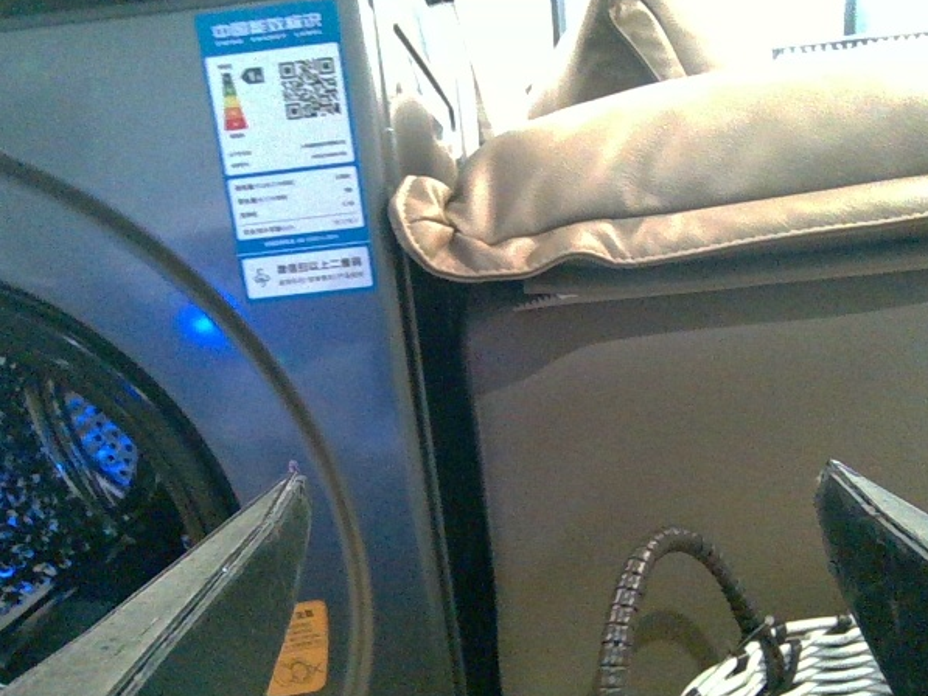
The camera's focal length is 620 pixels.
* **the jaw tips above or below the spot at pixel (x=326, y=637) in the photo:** above
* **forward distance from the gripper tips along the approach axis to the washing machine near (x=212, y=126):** 22.9 centimeters
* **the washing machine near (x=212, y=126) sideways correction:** left 14.5 centimeters
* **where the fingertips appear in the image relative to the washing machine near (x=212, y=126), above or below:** below
